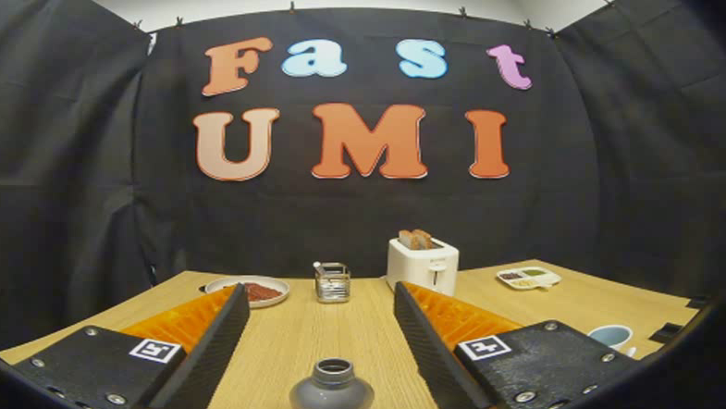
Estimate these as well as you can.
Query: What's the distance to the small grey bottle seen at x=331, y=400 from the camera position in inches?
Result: 9.1 in
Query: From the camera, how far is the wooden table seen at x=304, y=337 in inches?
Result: 21.8 in
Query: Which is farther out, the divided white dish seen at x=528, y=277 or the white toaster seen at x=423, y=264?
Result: the divided white dish
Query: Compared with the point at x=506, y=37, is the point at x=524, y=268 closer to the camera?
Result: yes
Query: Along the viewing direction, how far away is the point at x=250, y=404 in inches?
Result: 12.0 in
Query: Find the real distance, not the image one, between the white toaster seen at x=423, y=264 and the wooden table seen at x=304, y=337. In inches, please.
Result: 12.4 in
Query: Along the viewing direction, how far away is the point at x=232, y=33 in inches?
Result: 38.0 in
